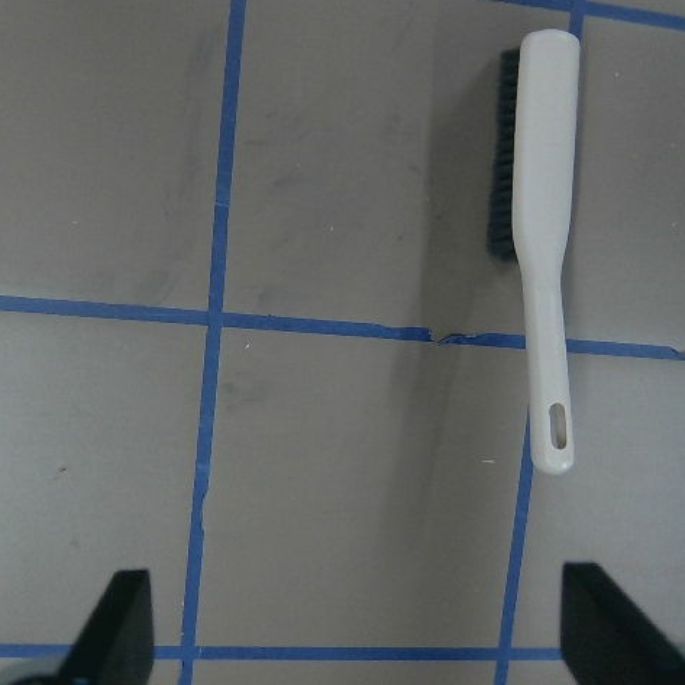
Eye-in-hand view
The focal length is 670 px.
Q: I need to center on the brush handle near (549, 55). Shift left or right?
A: Right.
Q: Along the approach direction, how far is the brush handle near (549, 55) past the fingertips? (Unit: centimetres)
A: 28.1 cm.
Q: In the wrist cam, what up/down offset separates the end effector's pointing axis from the brush handle near (549, 55)? (Unit: centimetres)
A: Up: 20.6 cm.
